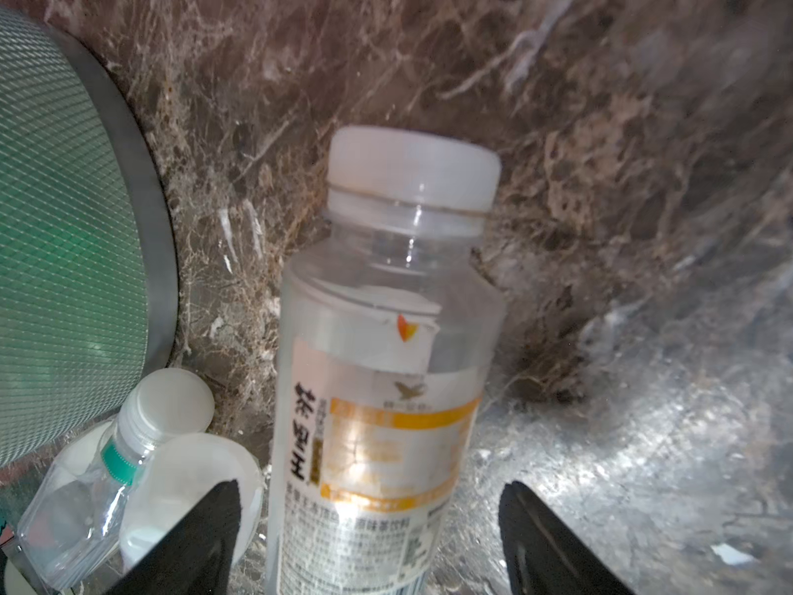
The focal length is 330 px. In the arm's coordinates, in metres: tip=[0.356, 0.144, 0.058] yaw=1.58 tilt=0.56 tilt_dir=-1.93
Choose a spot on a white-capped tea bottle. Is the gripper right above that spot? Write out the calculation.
White-capped tea bottle: at (385, 361)
Going straight down, the gripper lands at: (364, 499)
Gap right in the picture ≈ 0.012 m
Gap up in the picture ≈ 0.047 m
Picture right, in the arm's axes = (cos(yaw), sin(yaw)) = (cos(1.58), sin(1.58)) = (-0.009, 1.000)
Picture up, in the arm's axes = (-sin(yaw), cos(yaw)) = (-1.000, -0.009)
Move = gap right × picture right + gap up × picture up = 0.012 × (-0.009, 1.000) + 0.047 × (-1.000, -0.009) = (-0.047, 0.012) m
Goal = tip + move = (0.356, 0.144) + (-0.047, 0.012) = (0.309, 0.156) m
Length of the move = √((-0.047)² + 0.012²) = 0.049 m
Lined up (within 0.02 m)? 0.049 ≥ 0.02, so no
